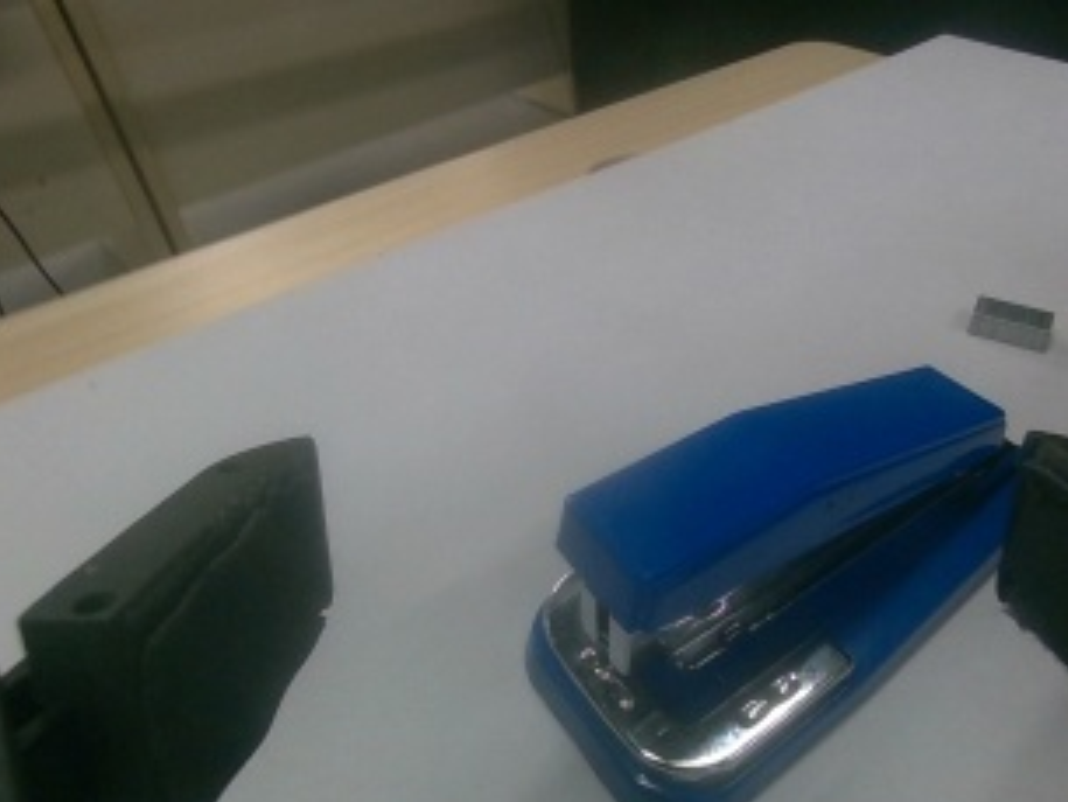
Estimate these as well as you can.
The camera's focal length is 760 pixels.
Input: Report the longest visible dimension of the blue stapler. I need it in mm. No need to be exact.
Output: 117
